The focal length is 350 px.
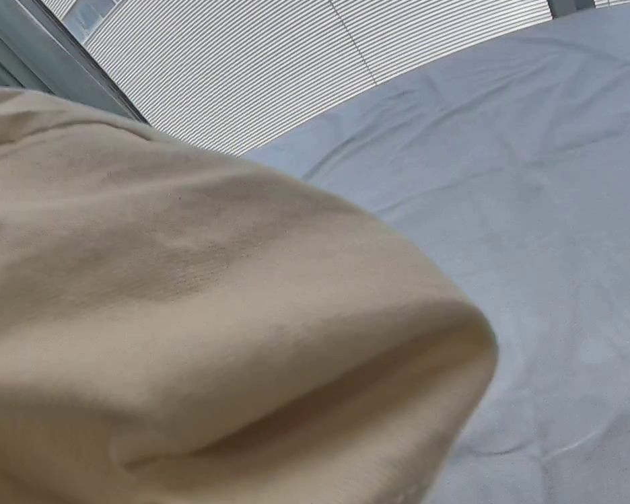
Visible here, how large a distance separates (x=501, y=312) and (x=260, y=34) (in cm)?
109.1

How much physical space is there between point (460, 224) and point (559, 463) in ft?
0.79

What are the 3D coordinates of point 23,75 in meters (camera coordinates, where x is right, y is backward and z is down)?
(-0.957, -0.924, -0.671)

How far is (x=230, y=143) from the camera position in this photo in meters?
1.23

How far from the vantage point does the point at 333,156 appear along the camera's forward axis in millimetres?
665

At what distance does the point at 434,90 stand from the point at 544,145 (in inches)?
14.42

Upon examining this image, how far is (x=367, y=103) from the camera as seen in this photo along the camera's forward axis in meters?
0.84

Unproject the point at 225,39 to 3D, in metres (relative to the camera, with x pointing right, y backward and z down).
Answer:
(-0.257, -1.030, -0.682)

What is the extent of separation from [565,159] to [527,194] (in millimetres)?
73

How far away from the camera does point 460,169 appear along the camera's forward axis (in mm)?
426

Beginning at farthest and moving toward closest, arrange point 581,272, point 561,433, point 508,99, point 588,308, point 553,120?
point 508,99, point 553,120, point 581,272, point 588,308, point 561,433

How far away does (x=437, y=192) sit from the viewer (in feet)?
1.36

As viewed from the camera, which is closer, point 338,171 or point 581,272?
point 581,272

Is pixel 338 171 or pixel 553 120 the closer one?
pixel 553 120

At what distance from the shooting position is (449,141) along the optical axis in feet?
1.62

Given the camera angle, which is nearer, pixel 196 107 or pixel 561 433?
pixel 561 433

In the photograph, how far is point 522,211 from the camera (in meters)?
0.32

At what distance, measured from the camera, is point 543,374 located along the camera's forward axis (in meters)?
0.20

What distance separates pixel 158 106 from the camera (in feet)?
3.84

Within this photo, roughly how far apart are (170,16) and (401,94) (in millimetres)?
783

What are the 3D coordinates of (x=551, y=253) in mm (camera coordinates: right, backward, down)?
(196, -267, -7)

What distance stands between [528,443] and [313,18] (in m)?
1.15

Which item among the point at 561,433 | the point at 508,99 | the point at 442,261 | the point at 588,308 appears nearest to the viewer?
the point at 561,433
